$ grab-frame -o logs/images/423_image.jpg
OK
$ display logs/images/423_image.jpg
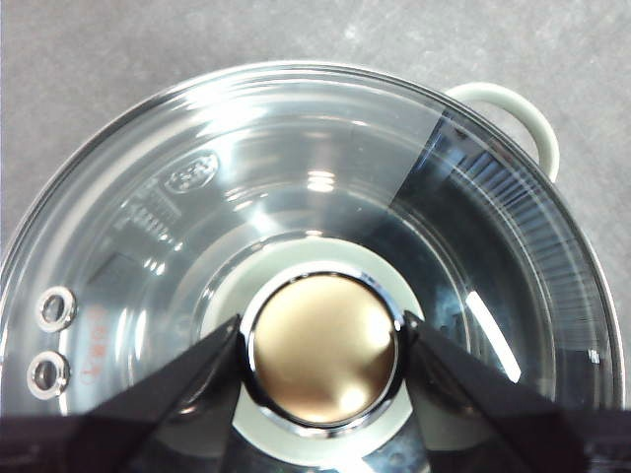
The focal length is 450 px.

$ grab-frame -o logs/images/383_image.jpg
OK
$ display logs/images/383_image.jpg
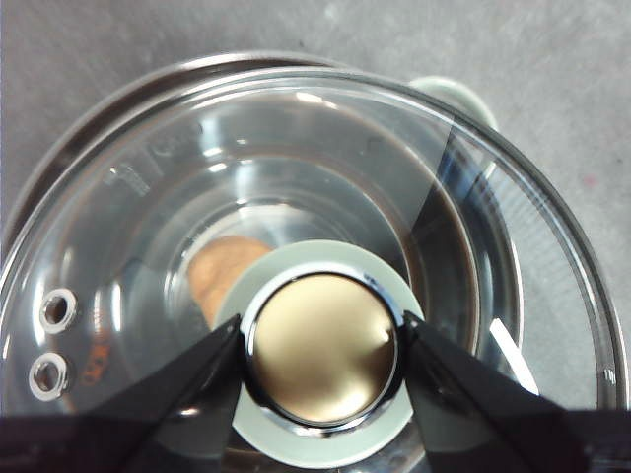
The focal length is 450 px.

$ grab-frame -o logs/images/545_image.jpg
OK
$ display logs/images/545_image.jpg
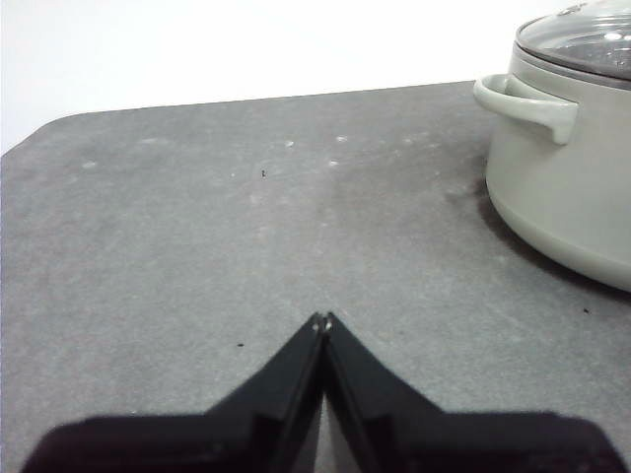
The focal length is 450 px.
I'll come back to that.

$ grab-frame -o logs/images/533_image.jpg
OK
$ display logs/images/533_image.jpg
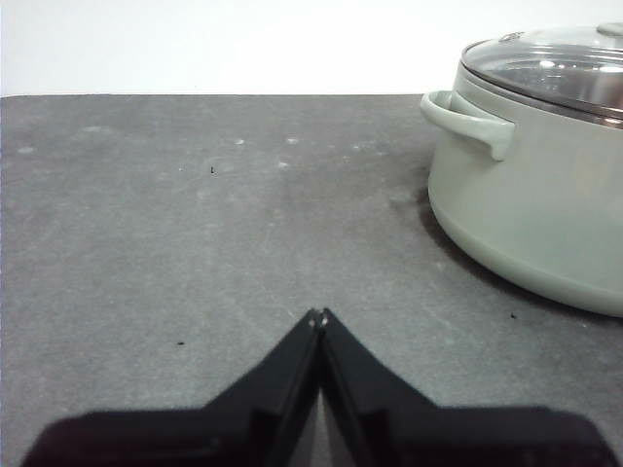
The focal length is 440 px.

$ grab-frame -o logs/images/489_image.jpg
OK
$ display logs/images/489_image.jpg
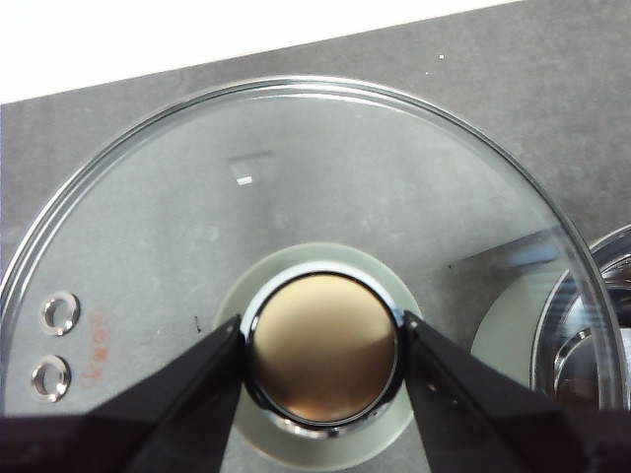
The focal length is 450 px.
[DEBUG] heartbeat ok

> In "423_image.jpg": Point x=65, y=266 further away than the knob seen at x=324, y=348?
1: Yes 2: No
1
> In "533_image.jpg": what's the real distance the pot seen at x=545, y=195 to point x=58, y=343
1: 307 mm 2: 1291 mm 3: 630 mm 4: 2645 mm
1
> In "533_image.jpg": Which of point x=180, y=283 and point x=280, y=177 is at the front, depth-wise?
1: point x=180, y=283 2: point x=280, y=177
1
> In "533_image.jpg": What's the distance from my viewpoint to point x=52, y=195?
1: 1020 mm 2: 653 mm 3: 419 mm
3
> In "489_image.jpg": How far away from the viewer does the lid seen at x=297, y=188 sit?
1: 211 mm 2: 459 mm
2
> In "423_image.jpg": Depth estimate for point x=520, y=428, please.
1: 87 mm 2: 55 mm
1
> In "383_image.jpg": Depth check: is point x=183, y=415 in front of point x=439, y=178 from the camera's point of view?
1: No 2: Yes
2
